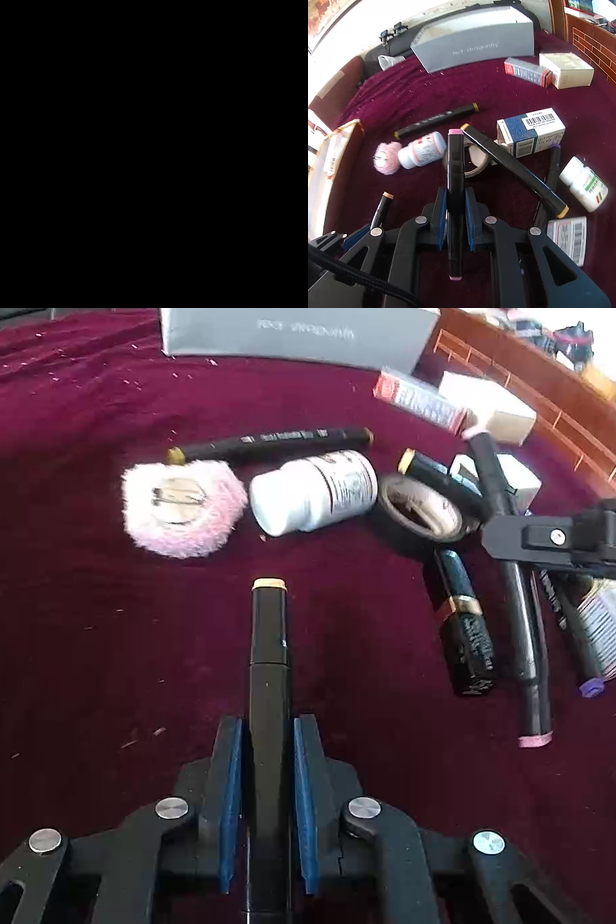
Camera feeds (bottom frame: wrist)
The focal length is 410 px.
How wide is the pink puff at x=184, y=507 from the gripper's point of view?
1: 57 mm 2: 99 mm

1

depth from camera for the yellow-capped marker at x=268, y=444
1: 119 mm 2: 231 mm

2

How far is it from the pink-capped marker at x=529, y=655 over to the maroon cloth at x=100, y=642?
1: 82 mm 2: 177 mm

2

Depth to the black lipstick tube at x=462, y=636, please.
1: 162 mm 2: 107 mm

1

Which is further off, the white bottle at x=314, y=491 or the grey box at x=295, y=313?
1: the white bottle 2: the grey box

2

